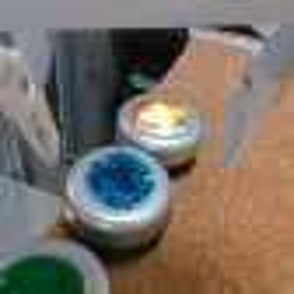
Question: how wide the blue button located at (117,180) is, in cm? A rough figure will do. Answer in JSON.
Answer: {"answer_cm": 4}

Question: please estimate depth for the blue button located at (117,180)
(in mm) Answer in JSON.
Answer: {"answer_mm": 225}

